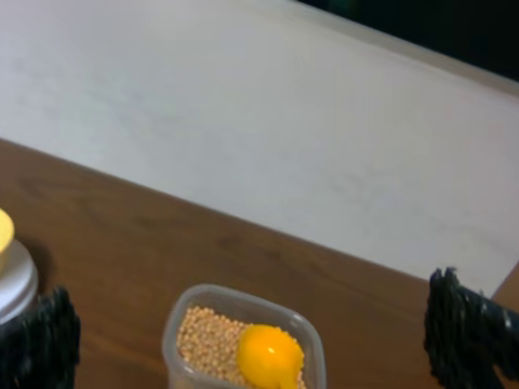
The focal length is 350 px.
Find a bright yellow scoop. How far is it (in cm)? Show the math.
Location: (270, 352)
Opposite edges: (237, 357), (303, 357)
Size in the image = 303 − 237 = 66 px
Real size ≈ 6.6 cm
Depth = focal length × real size ÷ size in the image = 350 × 6.6 ÷ 66 = 35.0 cm
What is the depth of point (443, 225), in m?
0.646
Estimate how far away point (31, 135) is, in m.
0.631
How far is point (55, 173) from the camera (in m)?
0.611
